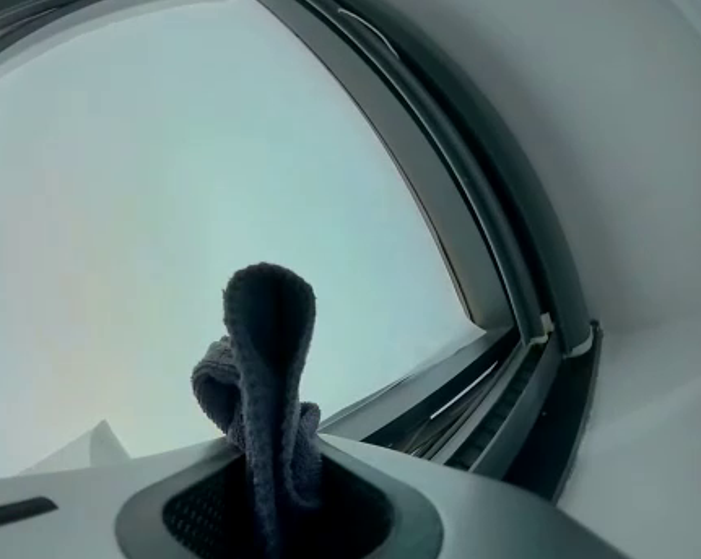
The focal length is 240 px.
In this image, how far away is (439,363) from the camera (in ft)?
0.768

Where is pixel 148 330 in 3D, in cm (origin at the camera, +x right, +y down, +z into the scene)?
(-16.2, 3.8, 15.3)

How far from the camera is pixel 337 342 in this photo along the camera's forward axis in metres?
0.222

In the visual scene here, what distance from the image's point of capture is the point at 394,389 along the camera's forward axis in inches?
8.42

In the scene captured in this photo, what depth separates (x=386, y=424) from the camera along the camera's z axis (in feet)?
0.523

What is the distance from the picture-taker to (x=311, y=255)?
23.3 centimetres

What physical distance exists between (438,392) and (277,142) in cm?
29.3

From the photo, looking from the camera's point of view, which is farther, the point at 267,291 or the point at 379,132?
the point at 379,132

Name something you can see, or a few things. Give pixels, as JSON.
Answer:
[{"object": "cloth", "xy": [264, 379]}]

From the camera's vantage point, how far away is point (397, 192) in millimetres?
294

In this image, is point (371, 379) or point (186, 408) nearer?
point (186, 408)

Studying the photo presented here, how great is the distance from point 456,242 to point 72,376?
15.63 inches

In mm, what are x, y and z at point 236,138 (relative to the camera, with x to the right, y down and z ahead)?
(-115, -158, 235)

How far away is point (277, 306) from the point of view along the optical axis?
85 mm

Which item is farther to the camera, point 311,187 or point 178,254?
point 311,187

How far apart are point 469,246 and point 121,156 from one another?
0.374 metres

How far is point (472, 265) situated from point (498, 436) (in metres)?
0.185

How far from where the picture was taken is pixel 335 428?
17.6cm
